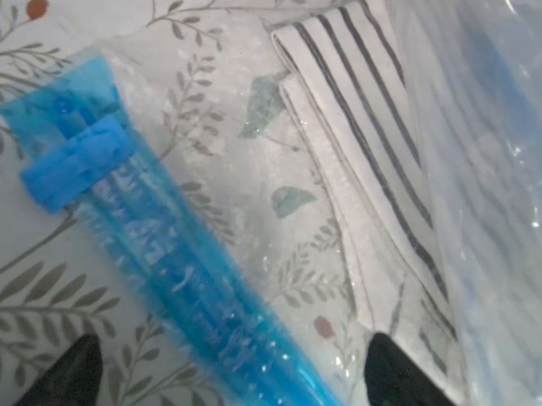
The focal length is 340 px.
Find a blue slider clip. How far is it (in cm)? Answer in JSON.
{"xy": [78, 161], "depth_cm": 10.1}
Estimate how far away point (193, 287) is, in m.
0.114
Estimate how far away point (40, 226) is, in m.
0.099
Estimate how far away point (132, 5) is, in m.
0.129
